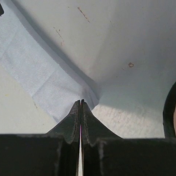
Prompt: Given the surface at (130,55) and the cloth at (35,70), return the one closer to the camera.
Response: The surface at (130,55), I think.

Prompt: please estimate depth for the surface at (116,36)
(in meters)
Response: It's 0.129 meters away.

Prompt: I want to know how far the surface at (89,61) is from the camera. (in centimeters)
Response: Approximately 14.4 centimeters.

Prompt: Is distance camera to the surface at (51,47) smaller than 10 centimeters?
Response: nope

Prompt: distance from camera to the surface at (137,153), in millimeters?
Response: It's 32 millimeters away.

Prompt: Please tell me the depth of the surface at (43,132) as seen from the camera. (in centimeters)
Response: About 19.5 centimeters from the camera.

